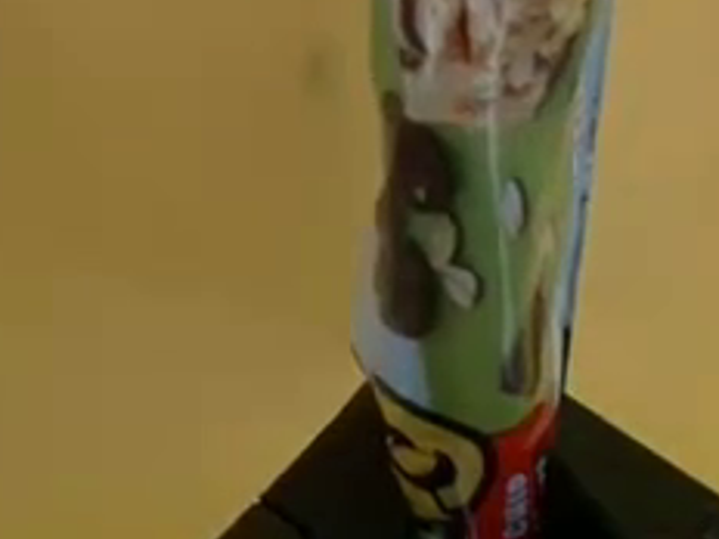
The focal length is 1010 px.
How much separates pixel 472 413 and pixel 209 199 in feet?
0.205

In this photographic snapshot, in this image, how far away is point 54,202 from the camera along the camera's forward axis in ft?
0.402

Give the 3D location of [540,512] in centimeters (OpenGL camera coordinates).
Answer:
(1.5, -2.0, -8.2)

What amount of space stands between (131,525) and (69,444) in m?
0.015

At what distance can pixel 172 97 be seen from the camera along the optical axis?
0.398ft

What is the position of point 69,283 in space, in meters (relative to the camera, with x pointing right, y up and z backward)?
(-0.036, -0.002, -0.127)

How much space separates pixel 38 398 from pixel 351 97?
56mm

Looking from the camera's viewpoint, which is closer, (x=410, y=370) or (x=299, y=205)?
(x=410, y=370)

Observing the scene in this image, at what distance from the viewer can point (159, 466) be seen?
13.8 cm

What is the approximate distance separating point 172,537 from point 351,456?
0.224 ft

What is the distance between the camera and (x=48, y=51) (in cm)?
11.6

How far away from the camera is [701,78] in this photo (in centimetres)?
12.3

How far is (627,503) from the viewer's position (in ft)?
0.241

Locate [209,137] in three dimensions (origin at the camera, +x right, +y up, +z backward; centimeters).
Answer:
(-1.9, 1.6, -12.4)

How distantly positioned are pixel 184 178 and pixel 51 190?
16mm

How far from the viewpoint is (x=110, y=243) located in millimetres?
126

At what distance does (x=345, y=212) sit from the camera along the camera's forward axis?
13.1 cm

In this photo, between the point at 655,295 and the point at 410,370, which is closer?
the point at 410,370

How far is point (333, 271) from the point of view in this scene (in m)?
0.134

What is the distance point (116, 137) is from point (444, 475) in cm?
6.6

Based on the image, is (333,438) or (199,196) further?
(199,196)
